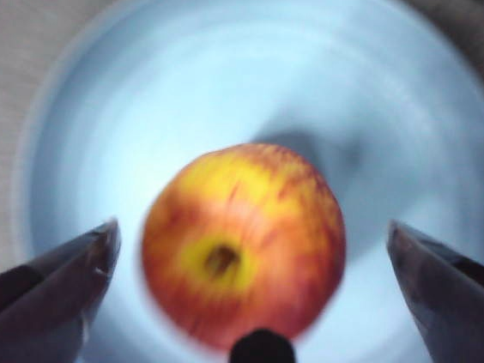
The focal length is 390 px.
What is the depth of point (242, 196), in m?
0.10
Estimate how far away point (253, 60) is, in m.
0.17
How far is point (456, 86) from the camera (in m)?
0.14
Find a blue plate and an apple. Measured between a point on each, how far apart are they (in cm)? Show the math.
Blue plate: pixel (294, 54), depth ≈ 16.4 cm
Apple: pixel (243, 245), depth ≈ 10.5 cm
Gap across the image ≈ 7.0 cm
Depth gap = 16.4 - 10.5 = 5.9 cm
Straight-line distance = √(gap across the image² + depth gap²) = √(7.0² + 5.9²) = 9.2 cm
